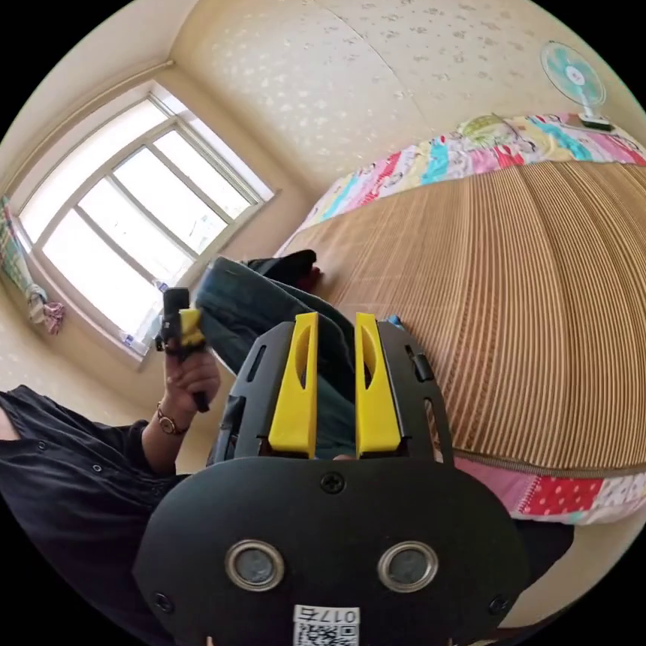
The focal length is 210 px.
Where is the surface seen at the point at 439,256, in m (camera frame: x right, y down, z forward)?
(0.272, -0.156, 0.434)

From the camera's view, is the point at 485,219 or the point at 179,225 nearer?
the point at 485,219

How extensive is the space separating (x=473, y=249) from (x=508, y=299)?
6.22 inches

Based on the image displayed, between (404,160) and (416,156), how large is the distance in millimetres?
87

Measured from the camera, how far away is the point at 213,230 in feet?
5.556

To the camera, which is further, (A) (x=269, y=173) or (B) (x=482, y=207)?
(A) (x=269, y=173)

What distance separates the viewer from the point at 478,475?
177 mm

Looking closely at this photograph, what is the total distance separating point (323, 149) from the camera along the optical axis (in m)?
1.443

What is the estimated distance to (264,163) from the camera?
1.661 m

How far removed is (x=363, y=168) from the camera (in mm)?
1410

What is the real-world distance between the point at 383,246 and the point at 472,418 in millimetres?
527

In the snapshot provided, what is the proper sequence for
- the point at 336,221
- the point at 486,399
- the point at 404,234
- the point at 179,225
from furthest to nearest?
the point at 179,225
the point at 336,221
the point at 404,234
the point at 486,399

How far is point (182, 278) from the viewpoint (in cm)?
153.2

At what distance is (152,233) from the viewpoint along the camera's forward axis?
1353 mm

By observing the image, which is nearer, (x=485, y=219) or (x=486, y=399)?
(x=486, y=399)

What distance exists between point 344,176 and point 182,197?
1.464m

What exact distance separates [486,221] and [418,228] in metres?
0.200

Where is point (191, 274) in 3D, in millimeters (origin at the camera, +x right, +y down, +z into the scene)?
(-1091, -396, 1541)

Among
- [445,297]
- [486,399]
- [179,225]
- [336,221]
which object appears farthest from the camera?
[179,225]

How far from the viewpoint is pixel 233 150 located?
1467 mm

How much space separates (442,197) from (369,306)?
475 mm

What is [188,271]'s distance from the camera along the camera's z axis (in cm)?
155.3

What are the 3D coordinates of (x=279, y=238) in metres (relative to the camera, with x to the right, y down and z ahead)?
(-0.406, -0.779, 1.849)
